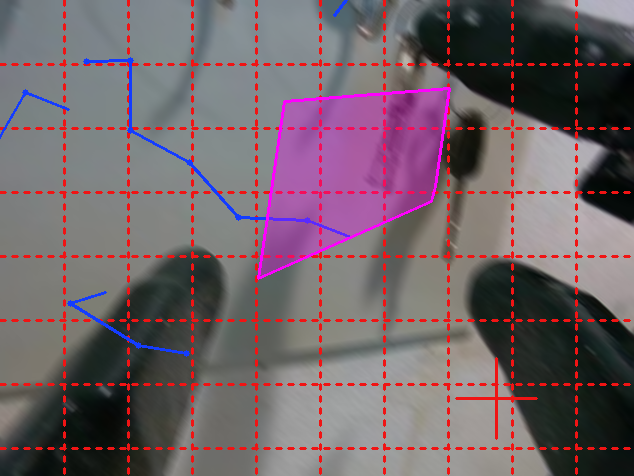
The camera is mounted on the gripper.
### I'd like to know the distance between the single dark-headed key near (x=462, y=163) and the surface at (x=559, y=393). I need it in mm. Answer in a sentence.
The 3D distance between the single dark-headed key near (x=462, y=163) and the surface at (x=559, y=393) comes to 148mm.

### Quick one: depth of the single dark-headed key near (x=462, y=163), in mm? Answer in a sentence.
The camera is separated from the single dark-headed key near (x=462, y=163) by 200mm.

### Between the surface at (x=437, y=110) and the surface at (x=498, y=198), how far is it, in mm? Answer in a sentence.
Between the surface at (x=498, y=198) and the surface at (x=437, y=110), the distance is 75mm.

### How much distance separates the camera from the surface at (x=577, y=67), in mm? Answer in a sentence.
In this image, the depth of the surface at (x=577, y=67) is roughly 112mm.

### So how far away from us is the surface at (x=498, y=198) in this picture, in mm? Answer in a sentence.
The camera sees the surface at (x=498, y=198) at a depth of 247mm.

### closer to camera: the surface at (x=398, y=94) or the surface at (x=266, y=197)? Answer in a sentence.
Between the surface at (x=266, y=197) and the surface at (x=398, y=94), the nearer to the camera turns out to be the surface at (x=398, y=94).

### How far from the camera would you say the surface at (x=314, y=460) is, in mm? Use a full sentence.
The distance from the camera to the surface at (x=314, y=460) comes out to 265mm.

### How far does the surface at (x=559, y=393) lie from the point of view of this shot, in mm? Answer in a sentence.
The distance from the camera to the surface at (x=559, y=393) is 70mm.

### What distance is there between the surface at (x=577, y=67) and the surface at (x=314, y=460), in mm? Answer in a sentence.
The surface at (x=314, y=460) lies at a distance from the surface at (x=577, y=67) of about 259mm.

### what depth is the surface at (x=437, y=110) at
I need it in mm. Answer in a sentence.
The z-distance from the camera to the surface at (x=437, y=110) is 209mm.

